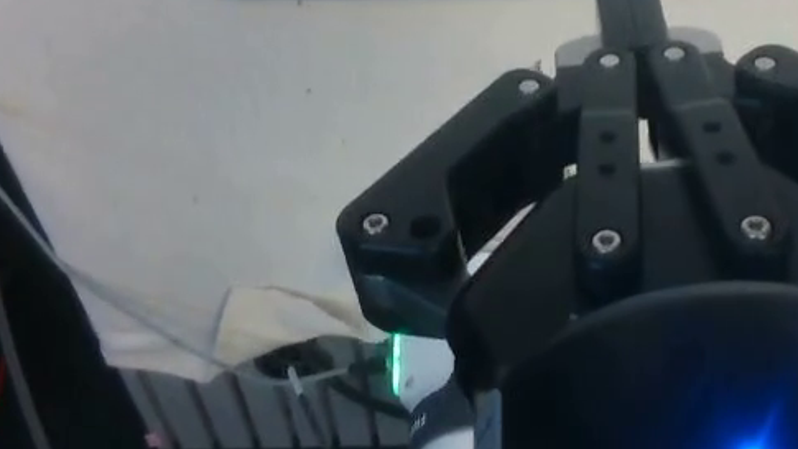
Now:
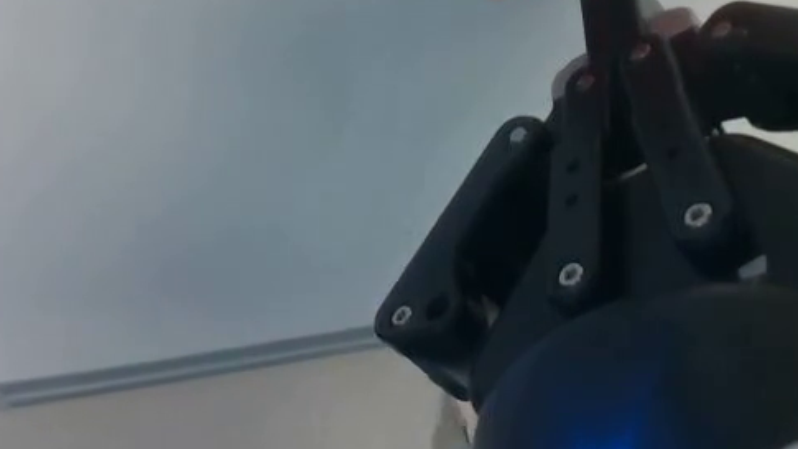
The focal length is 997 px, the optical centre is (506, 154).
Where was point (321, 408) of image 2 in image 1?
[450, 55]
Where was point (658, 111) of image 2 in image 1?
moved
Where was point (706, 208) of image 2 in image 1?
moved
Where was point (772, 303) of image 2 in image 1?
on the gripper
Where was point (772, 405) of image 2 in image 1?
on the gripper
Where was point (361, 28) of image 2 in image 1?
out of view
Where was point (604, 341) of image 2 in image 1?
on the gripper
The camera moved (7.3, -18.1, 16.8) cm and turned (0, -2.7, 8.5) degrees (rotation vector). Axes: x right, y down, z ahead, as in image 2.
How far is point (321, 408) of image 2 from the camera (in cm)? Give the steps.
In image 1: (450, 55)
Lens distortion: small
With the camera's turn undone = (450, 55) rotated by (0, 2.7, -8.5) degrees = (483, 61)
Parallax in y = 61 − 408 = -347 px
Pixels from centre = 61 − 154 = -93 px
Depth = (focal length × move down − pixels from centre × move ahead) ÷ parallax = (997 × (-18.1) − (-93) × 16.8) ÷ (-347) = (-18045.7 − (-1562.4)) ÷ (-347) = -16483.3 ÷ (-347) = 47.5 cm
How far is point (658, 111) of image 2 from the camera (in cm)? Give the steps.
In image 1: it moved, so can't triangulate
Estimated depth ≈ 15.9 cm
